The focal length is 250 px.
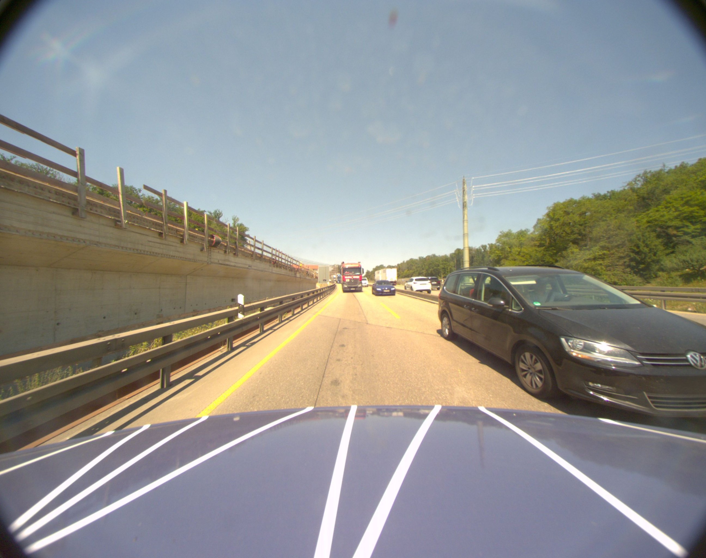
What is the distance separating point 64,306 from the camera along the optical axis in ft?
21.9

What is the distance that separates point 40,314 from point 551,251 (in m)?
93.8

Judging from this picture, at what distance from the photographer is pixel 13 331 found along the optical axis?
569 centimetres

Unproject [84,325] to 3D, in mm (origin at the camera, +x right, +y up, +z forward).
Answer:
(-7820, -1275, 7192)

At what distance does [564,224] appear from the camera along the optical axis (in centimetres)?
6265

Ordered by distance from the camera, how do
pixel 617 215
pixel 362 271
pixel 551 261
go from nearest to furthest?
pixel 362 271
pixel 617 215
pixel 551 261

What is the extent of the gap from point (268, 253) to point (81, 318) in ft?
44.6

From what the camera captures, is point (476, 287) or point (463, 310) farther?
point (476, 287)

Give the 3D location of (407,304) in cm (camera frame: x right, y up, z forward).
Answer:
(335, -142, 1572)

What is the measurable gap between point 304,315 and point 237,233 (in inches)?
261

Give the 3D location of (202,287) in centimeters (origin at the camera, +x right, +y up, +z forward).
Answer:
(-793, -30, 1298)

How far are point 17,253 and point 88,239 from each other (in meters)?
1.25

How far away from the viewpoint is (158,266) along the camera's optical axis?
9.02 meters

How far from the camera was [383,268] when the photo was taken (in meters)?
61.6

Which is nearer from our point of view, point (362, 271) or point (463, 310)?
point (463, 310)

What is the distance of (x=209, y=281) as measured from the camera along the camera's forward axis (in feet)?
44.7

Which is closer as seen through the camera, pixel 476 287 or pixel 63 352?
pixel 476 287

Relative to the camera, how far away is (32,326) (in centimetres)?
601

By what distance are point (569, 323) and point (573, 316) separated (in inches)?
23.2

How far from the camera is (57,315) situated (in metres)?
6.53

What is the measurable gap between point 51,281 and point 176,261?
340 cm

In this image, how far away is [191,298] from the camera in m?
12.0

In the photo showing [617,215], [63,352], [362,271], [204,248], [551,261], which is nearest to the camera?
[63,352]
